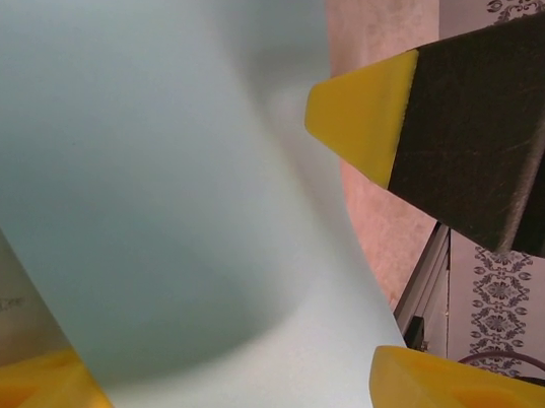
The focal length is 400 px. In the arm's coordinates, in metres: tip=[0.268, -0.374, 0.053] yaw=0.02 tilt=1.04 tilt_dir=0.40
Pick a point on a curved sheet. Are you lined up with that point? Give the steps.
Curved sheet: pixel (176, 204)
Spot straight below the gripper: (155, 335)
Offset right in the picture ≈ 0.016 m
Offset up in the picture ≈ 0.035 m
Picture right, in the arm's axes = (cos(yaw), sin(yaw)) = (cos(0.02), sin(0.02)) = (1.000, 0.020)
Picture up, in the arm's axes = (-sin(yaw), cos(yaw)) = (-0.020, 1.000)
Move = offset right × picture right + offset up × picture up = 0.016 × (1.000, 0.020) + 0.035 × (-0.020, 1.000) = (0.015, 0.035) m
New position = tip + move = (0.268, -0.374) + (0.015, 0.035) = (0.283, -0.339) m
Length of the move = √(0.015² + 0.035²) = 0.038 m
Lined up (within 0.02 m)? 0.038 ≥ 0.02, so no
